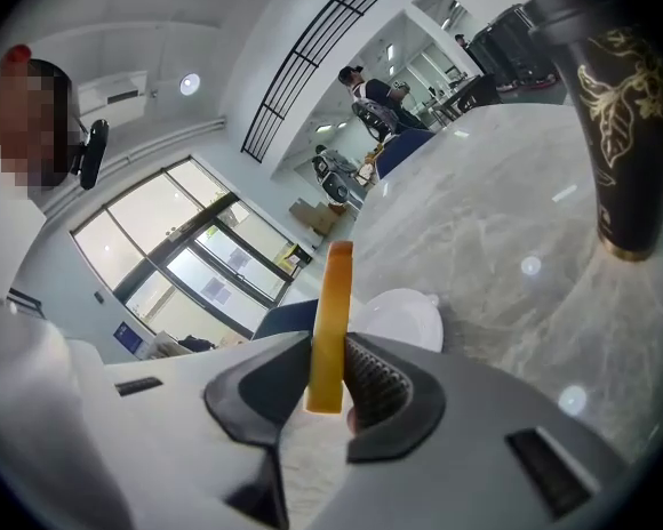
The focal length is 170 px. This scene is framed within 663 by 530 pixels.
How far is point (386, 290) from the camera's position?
0.287m

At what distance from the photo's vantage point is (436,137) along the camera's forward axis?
54.4cm

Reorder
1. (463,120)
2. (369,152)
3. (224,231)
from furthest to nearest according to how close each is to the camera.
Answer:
(369,152)
(224,231)
(463,120)

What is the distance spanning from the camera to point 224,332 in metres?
2.947

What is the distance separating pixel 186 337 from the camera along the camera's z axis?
211.3 centimetres

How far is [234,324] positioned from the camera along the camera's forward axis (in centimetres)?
310.3

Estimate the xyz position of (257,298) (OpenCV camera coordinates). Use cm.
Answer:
(-160.6, 75.6, 358.5)

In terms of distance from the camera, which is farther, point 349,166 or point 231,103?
point 231,103

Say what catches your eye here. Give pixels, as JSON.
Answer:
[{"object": "dark vase", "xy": [629, 134]}]

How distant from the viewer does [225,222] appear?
3.703 m

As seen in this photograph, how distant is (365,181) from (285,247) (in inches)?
109.98

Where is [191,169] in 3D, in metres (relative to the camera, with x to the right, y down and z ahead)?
(-3.738, -2.488, 3.401)

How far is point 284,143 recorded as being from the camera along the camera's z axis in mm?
3841

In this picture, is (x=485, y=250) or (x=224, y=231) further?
(x=224, y=231)

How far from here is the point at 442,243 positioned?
24.6 cm

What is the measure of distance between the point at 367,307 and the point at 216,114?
21.543 ft

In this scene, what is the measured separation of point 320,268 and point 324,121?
14.191 feet

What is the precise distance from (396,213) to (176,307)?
150.49 inches
